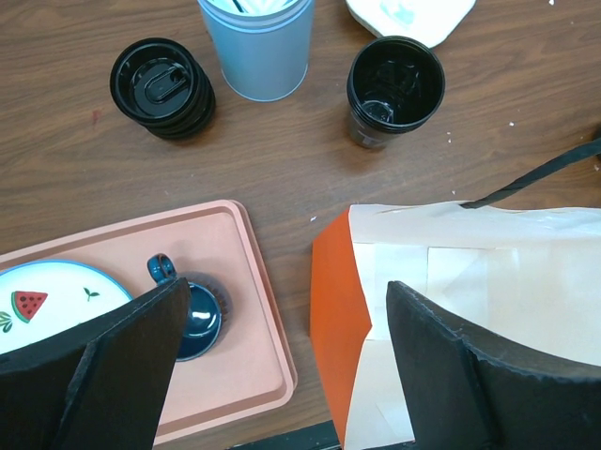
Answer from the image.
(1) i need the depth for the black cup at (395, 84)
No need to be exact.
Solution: 40 cm
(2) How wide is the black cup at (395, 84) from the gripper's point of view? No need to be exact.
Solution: 9 cm
